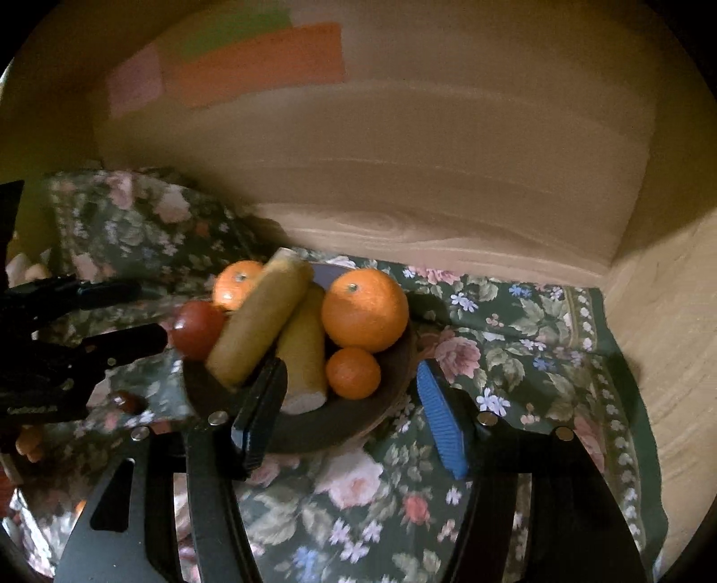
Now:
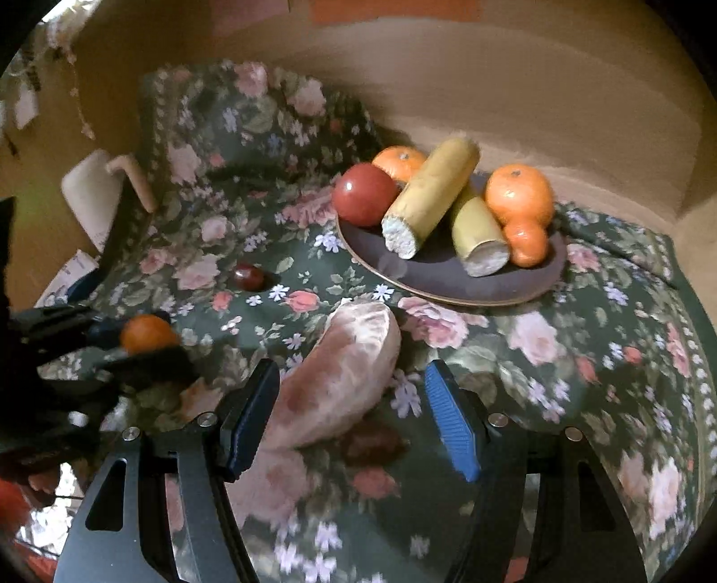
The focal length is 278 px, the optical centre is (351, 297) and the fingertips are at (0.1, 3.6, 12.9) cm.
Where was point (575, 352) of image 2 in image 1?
[402, 490]
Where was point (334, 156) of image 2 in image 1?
[202, 261]
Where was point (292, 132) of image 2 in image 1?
[160, 244]
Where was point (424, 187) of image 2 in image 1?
[239, 329]
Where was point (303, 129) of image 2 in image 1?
[169, 239]
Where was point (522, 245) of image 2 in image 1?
[343, 381]
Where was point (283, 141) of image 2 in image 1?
[155, 253]
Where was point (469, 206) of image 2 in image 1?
[298, 330]
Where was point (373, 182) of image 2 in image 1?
[201, 319]
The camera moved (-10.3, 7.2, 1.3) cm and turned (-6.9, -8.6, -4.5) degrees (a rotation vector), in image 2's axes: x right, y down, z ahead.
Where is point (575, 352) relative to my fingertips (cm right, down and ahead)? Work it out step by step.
Same point in image 1: (402, 490)
Lens distortion: too large to triangulate
Estimated depth: about 13.6 cm
Right of the camera: about 14.8 cm
Down from the camera: about 3.6 cm
From the fingertips = (right, down, depth) - fingertips = (14.8, 3.6, 13.6) - (0.1, 3.6, 12.9) = (14.7, 0.0, 0.7) cm
Between the fingers? no
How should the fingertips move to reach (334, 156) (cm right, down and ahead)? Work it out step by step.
Same point in image 1: (202, 261)
Lens distortion: too large to triangulate
Estimated depth: about 28.6 cm
Right of the camera: about -1.9 cm
Down from the camera: about -16.0 cm
From the fingertips = (right, down, depth) - fingertips = (-1.9, -16.0, 28.6) - (0.1, 3.6, 12.9) = (-2.0, -19.6, 15.7) cm
Between the fingers? no
